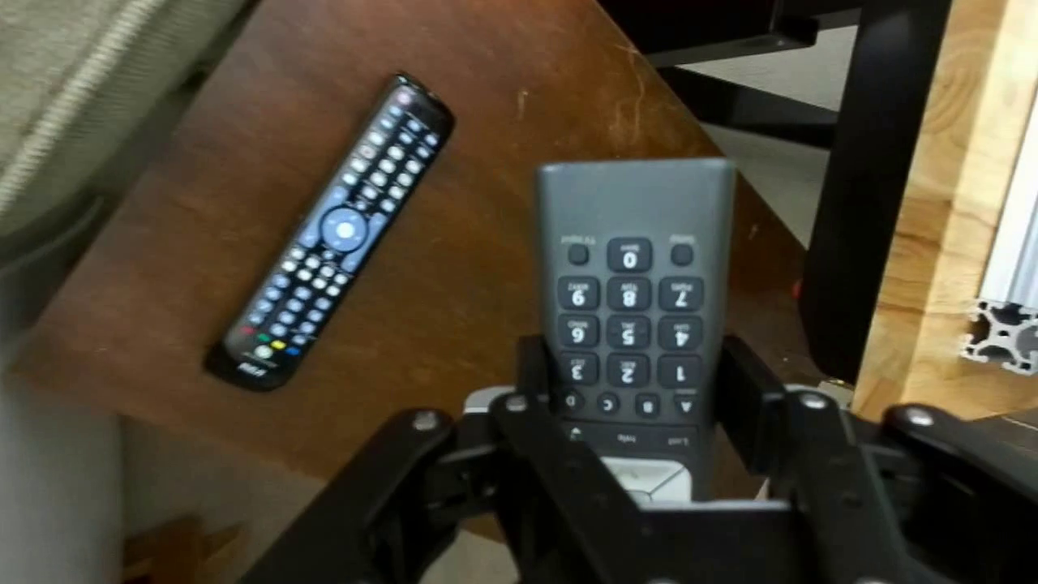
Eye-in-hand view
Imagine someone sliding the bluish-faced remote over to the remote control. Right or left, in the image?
Right
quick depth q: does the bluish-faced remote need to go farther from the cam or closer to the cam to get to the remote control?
Closer
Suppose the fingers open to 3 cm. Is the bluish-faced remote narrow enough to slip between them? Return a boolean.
False
